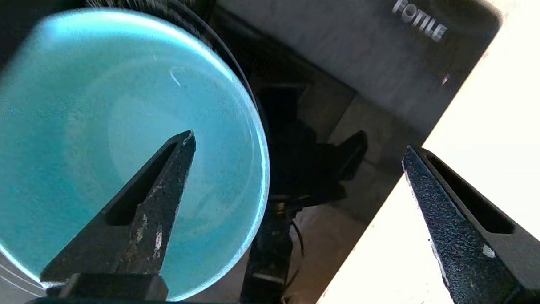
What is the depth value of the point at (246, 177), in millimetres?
147
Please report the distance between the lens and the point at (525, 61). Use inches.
6.1
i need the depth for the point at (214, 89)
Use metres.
0.142
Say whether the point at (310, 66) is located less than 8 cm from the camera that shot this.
nope
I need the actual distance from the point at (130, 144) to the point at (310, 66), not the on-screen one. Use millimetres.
100
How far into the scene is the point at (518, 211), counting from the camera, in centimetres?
16.9
